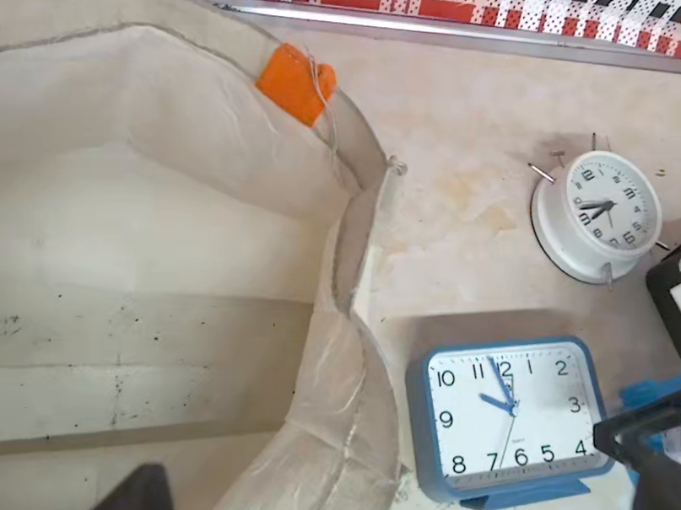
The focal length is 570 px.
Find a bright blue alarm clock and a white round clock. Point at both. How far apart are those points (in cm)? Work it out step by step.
Bright blue alarm clock: pixel (504, 401), depth ≈ 43.0 cm
White round clock: pixel (593, 212), depth ≈ 52.6 cm
Offset across the image ≈ 16.2 cm
Depth offset = 52.6 - 43.0 = 9.6 cm
Distance = sqrt(offset across the image^2 + depth offset^2) = sqrt(16.2^2 + 9.6^2) = 18.8 cm
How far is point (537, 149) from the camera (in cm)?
60.0
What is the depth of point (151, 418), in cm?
38.9
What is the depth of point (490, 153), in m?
0.580
